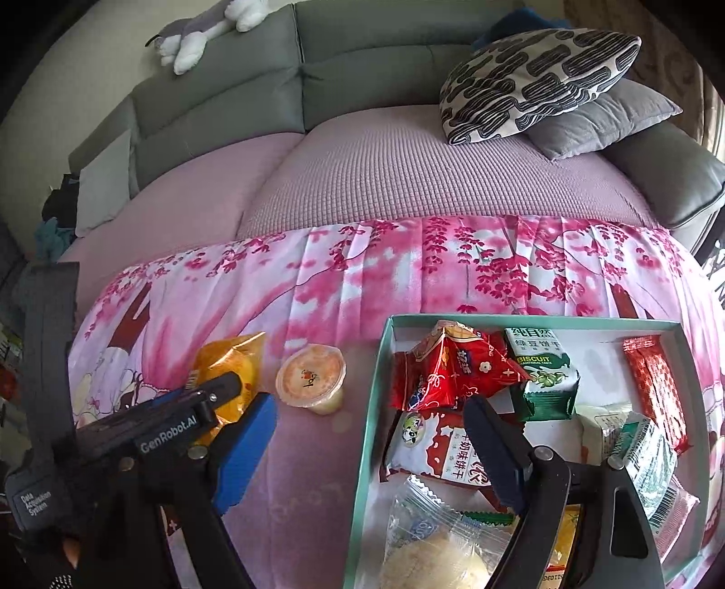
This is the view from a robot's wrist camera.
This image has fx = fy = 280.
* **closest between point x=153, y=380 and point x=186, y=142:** Point x=153, y=380
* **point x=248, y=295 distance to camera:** 10 in
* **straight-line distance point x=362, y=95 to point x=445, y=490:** 34 in
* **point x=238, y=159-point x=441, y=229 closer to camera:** Point x=441, y=229
